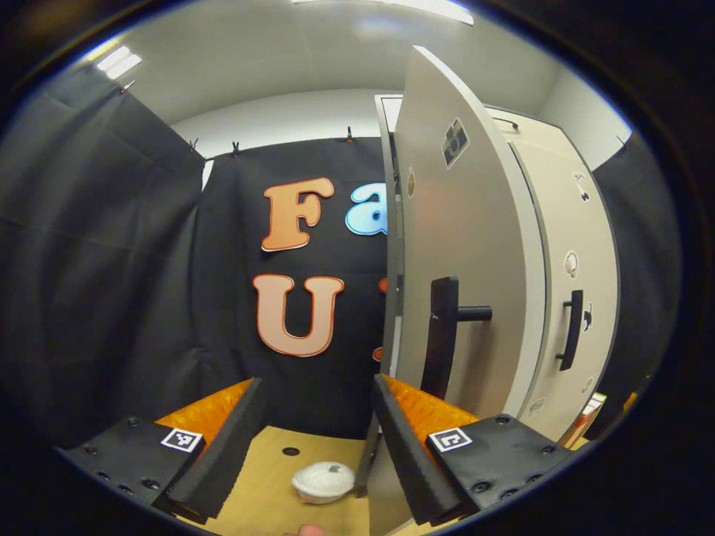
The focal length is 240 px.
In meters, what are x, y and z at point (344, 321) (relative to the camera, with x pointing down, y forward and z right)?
(0.198, 0.762, -0.040)

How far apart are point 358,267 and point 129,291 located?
739 millimetres

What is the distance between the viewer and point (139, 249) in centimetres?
49.5

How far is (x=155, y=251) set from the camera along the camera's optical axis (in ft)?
1.832

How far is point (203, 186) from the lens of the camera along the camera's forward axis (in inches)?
32.92

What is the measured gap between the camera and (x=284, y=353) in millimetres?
755

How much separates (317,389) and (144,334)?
0.622 meters

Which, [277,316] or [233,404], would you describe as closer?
[233,404]

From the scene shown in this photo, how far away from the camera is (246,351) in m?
0.765

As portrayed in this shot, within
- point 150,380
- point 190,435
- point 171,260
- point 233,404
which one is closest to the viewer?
point 190,435

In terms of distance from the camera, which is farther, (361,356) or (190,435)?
(361,356)

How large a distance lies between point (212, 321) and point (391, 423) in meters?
0.819

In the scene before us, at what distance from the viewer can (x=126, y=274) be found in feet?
1.440

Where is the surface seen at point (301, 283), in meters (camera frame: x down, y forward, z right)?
(0.059, 0.785, -0.189)

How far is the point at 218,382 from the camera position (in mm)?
678

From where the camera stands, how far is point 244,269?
0.802m

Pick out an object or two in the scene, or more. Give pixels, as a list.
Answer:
- black handle (573, 329)

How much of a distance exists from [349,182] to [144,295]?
0.861 meters
